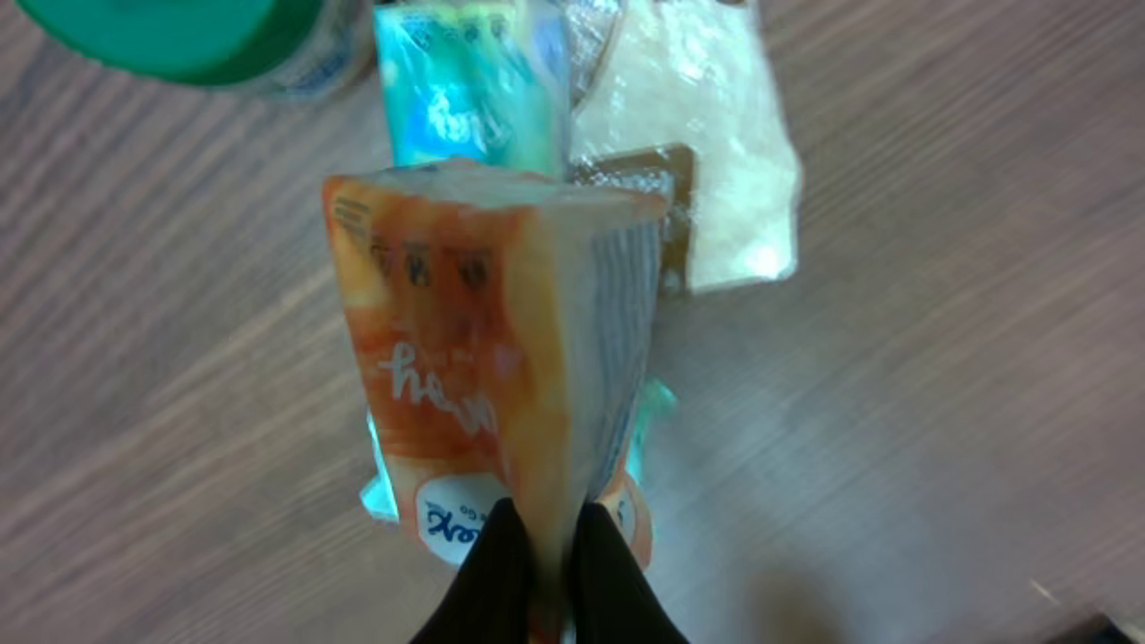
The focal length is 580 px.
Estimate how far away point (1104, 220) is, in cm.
23.7
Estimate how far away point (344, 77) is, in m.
0.191
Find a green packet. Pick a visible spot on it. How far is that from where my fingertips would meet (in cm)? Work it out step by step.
Where the fingertips would meet: at (566, 532), depth ≈ 9.5 cm
Green packet: at (474, 54), depth ≈ 15.6 cm
Ahead = object depth − fingertip depth = 15.6 − 9.5 = 6.1 cm
Right of the fingertips ≈ -2.5 cm
Down from the fingertips ≈ -10.6 cm
Total distance = √(ahead² + right² + down²) = √(6.1² + (-2.5)² + (-10.6)²) = 12.5 cm
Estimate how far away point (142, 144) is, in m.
0.211
